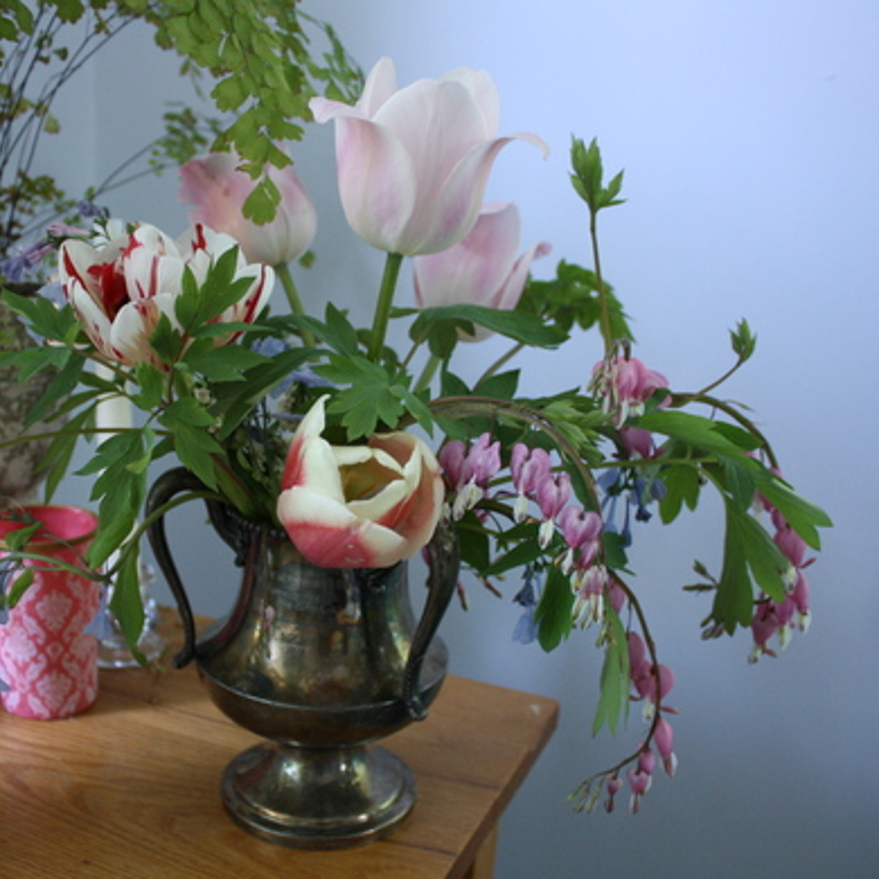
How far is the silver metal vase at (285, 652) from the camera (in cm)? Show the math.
Endpoints: (278, 530), (280, 844)
Actual span ~ 19.0 cm
Span in pixels = sqrt((280 - 278)**2 + (844 - 530)**2) = 314 px
Focal length ~ 1060 px
Depth = focal length * actual span / span in pixels = 1060 * 19.0 / 314 = 64.1 cm
